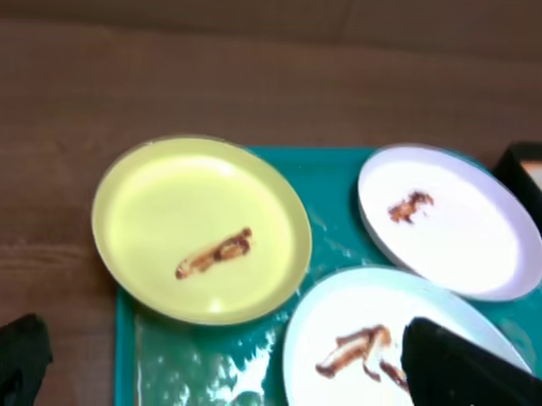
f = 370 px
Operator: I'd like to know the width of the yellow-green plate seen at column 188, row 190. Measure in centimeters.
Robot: Approximately 18.3 cm.
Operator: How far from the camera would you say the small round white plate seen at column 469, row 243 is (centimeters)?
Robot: Looks like 36.4 cm.
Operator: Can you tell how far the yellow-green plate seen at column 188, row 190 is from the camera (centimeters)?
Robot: Depth: 34.6 cm.
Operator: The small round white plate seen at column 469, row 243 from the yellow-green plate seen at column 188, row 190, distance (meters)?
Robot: That's roughly 0.285 m.
